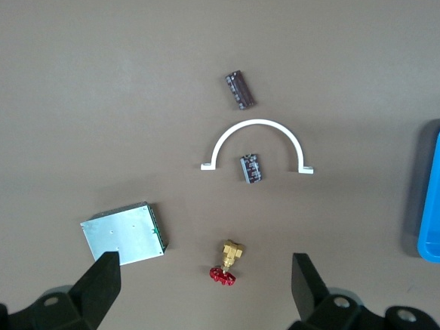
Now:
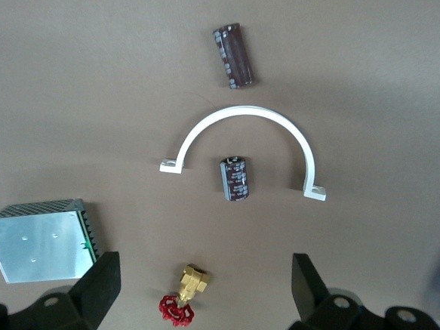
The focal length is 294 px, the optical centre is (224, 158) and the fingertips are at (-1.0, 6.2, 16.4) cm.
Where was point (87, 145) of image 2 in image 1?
[148, 162]
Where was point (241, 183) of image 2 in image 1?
[256, 169]
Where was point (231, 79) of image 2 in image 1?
[240, 103]
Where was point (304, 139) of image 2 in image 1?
[293, 136]
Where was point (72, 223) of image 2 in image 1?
[144, 215]
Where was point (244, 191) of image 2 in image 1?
[259, 175]
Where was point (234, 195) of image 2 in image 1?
[252, 178]
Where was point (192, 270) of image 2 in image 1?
[230, 243]
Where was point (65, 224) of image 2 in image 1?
[140, 217]
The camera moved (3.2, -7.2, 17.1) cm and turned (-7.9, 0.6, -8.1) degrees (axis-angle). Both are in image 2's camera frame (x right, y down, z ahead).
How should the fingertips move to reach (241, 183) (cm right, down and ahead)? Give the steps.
Match in image 1: (256, 169)
Lens distortion: small
With the camera's turn undone = (256, 169) rotated by (7.9, -0.6, 8.1) degrees = (254, 133)
Parallax in y = 133 - 183 = -50 px
Pixels from centre = 133 - 158 = -25 px
Depth = (focal length * move down - pixels from centre * move ahead) / parallax = (294 * (-7.2) - (-25) * 17.1) / (-50) = (-2116.8 - (-427.5)) / (-50) = -1689.3 / (-50) = 33.8 cm
Right of the camera = (x - centre x) * depth / focal length = (241 - 224) * 33.8 / 294 = 2.0 cm
Down from the camera = (y - centre y) * depth / focal length = (183 - 158) * 33.8 / 294 = 2.9 cm
From the fingertips = (right, down, depth) - fingertips = (2.0, 2.9, 33.8) - (-1.0, 6.2, 16.4) = (3.0, -3.3, 17.4) cm
Between the fingers? no
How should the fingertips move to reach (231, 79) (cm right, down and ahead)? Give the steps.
Match in image 1: (240, 103)
Lens distortion: small
With the camera's turn undone = (240, 103) rotated by (7.9, -0.6, 8.1) degrees = (248, 63)
Parallax in x = 248 - 231 = 17 px
Pixels from centre = 248 - 224 = 24 px
Depth = (focal length * move right - pixels from centre * move ahead) / parallax = (294 * 3.2 - 24 * 17.1) / 17 = (940.8 - 410.4) / 17 = 530.4 / 17 = 31.2 cm
Right of the camera = (x - centre x) * depth / focal length = (231 - 224) * 31.2 / 294 = 0.7 cm
Down from the camera = (y - centre y) * depth / focal length = (79 - 158) * 31.2 / 294 = -8.4 cm
From the fingertips = (right, down, depth) - fingertips = (0.7, -8.4, 31.2) - (-1.0, 6.2, 16.4) = (1.7, -14.6, 14.8) cm
Between the fingers? no
